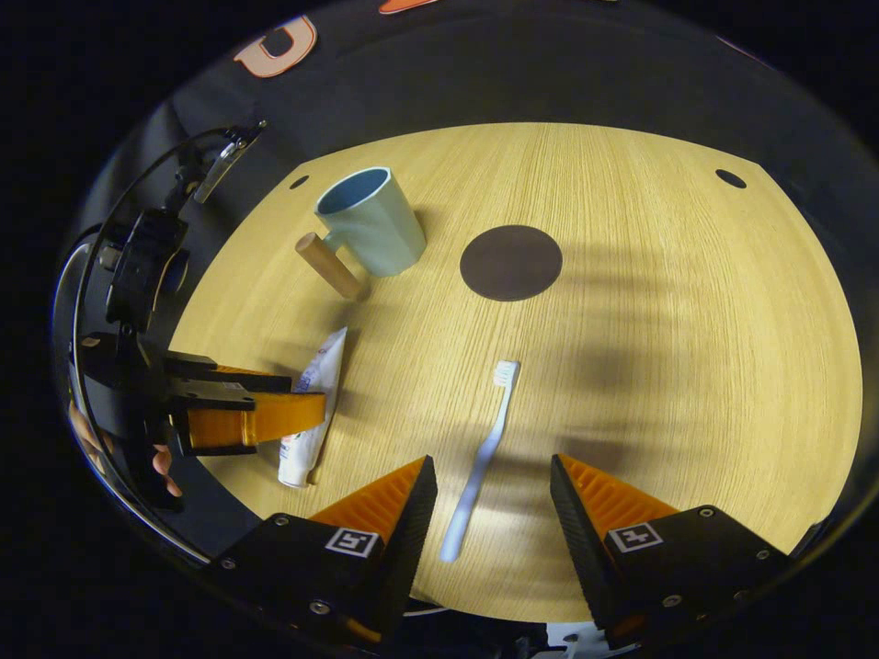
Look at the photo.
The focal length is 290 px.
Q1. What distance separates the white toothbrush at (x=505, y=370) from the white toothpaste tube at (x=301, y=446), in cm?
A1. 17.6

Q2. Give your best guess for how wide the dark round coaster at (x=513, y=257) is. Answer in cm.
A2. 8.8

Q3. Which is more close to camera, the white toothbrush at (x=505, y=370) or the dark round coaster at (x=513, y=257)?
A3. white toothbrush

